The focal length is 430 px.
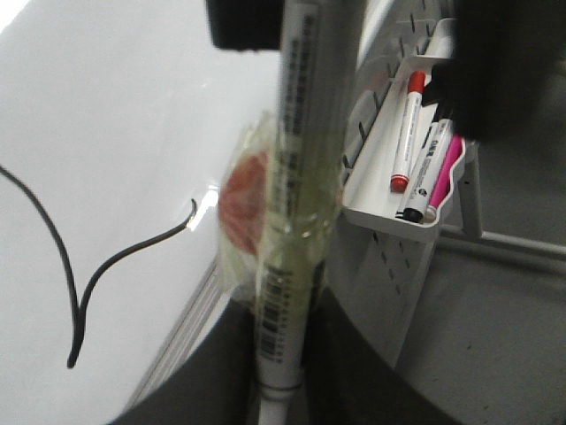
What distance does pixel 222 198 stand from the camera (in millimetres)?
97

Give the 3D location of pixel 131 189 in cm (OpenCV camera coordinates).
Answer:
(-6.7, -0.3, 19.2)

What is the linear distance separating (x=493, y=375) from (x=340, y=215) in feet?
2.279

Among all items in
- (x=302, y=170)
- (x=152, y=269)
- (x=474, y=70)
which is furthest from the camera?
(x=152, y=269)

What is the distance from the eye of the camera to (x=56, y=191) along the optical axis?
180mm

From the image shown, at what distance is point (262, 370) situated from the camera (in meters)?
0.096

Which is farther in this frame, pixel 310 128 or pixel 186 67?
pixel 186 67

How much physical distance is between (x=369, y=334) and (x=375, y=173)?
196mm

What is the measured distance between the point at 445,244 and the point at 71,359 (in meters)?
1.009

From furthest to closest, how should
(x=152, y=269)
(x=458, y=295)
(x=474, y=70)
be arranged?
(x=458, y=295)
(x=152, y=269)
(x=474, y=70)

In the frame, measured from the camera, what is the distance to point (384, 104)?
17.20 inches

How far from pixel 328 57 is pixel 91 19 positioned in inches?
7.09

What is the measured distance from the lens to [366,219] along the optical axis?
0.371 meters

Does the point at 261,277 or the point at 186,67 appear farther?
the point at 186,67

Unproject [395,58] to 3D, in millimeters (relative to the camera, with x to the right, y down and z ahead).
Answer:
(115, -139, 449)

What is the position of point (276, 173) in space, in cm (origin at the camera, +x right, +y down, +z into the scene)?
(-0.1, -0.4, 8.1)

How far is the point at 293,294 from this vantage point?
88 millimetres

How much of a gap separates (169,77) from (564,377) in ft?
3.088

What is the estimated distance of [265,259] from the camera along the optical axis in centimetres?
8.7

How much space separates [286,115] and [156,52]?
0.533ft

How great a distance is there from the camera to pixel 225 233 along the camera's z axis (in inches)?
3.88

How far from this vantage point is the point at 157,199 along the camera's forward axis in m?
0.195

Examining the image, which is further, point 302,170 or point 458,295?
point 458,295
